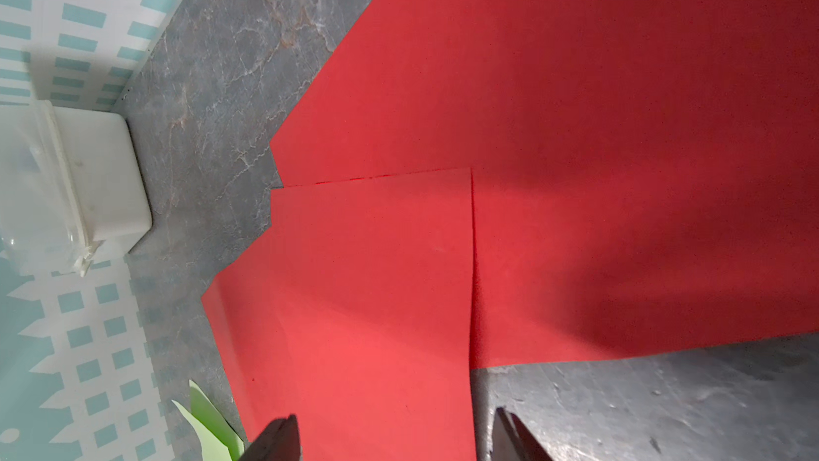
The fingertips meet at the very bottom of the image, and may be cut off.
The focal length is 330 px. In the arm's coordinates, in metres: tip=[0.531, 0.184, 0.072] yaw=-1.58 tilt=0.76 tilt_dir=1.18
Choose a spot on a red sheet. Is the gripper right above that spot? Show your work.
Red sheet: at (338, 308)
Spot straight below the gripper: (482, 366)
Offset right in the image ≈ -0.090 m
Offset up in the image ≈ 0.001 m
Image right, in the arm's axes = (cos(yaw), sin(yaw)) = (cos(-1.58), sin(-1.58)) = (-0.009, -1.000)
Image up, in the arm's axes = (-sin(yaw), cos(yaw)) = (1.000, -0.009)
Move = offset right · image right + offset up · image up = -0.090 · (-0.009, -1.000) + 0.001 · (1.000, -0.009) = (0.002, 0.090) m
New position = tip + move = (0.531, 0.184) + (0.002, 0.090) = (0.533, 0.274) m
Distance to move = √(0.002² + 0.090²) = 0.090 m
Lined up (within 0.02 m)? 0.090 ≥ 0.02, so no
